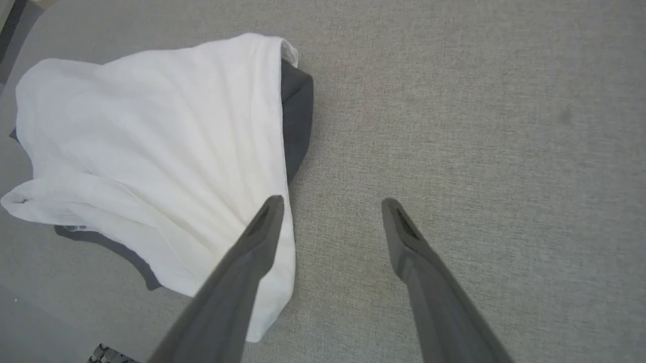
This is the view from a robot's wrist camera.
**Which of point <390, 128> and point <111, 344> is at the front, depth-wise?
A) point <111, 344> B) point <390, 128>**
B) point <390, 128>

**Camera distance of point <235, 65>?
A) 9 centimeters B) 18 centimeters**
B) 18 centimeters

**In this picture, how far from the camera is point <293, 221>?
A) 10 centimeters B) 18 centimeters C) 65 centimeters D) 34 centimeters**
B) 18 centimeters

**what depth is point <334, 104> at
A) 7 centimeters B) 13 centimeters C) 19 centimeters D) 10 centimeters**
C) 19 centimeters

**What's the camera depth reading for point <207, 241>?
A) 74 centimeters B) 8 centimeters C) 17 centimeters D) 35 centimeters**
C) 17 centimeters

